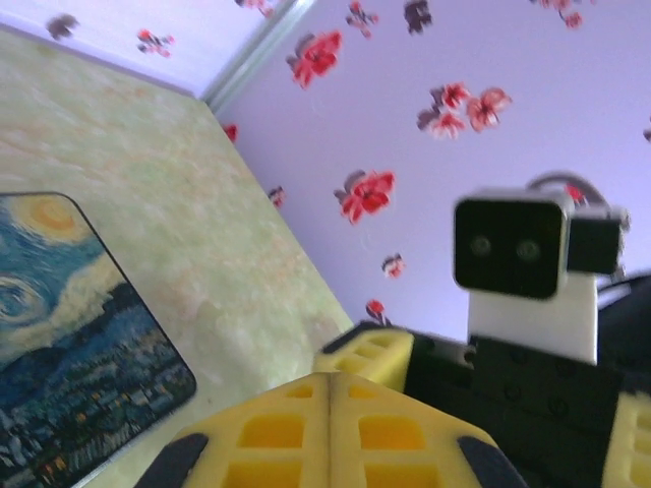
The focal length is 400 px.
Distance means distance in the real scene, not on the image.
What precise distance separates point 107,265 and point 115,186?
21.9 cm

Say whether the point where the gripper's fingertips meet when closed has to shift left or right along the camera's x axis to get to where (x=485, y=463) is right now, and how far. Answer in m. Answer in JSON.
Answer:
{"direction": "right", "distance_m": 0.022}

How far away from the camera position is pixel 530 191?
6.24 inches

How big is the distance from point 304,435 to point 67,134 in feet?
1.666

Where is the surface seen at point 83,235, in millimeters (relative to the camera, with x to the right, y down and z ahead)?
(-170, -6, 278)

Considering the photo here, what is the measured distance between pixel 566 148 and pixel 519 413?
56.9cm

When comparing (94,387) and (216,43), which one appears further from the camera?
(216,43)

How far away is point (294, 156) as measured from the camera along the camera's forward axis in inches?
30.83

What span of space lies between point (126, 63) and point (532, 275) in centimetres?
70.3

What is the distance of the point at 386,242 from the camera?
0.722 metres

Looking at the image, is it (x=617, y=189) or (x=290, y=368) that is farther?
(x=617, y=189)

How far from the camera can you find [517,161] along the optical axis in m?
0.625

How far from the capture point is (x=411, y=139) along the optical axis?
0.689m

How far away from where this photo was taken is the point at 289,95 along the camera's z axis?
0.775m

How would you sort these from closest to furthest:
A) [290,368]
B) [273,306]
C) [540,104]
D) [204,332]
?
1. [204,332]
2. [290,368]
3. [273,306]
4. [540,104]

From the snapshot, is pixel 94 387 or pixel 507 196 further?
pixel 94 387

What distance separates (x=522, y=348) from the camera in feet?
0.511

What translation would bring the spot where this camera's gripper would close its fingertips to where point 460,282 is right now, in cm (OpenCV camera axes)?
(5.7, -1.3, 7.7)

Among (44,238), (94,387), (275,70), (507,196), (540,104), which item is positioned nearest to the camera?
(507,196)

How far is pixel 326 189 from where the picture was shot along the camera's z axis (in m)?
0.761

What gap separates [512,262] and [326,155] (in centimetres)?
62.7

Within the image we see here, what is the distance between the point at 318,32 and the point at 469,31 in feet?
0.882

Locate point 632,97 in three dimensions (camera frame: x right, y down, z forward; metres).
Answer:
(0.433, -0.207, 0.558)

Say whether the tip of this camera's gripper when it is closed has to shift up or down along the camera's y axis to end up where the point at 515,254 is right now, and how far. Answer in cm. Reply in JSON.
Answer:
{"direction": "up", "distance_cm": 2.5}

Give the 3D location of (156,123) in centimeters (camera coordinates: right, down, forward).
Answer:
(-25.9, -18.4, 60.8)

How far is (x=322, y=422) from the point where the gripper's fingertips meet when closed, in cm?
2.8

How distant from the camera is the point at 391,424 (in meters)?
0.070
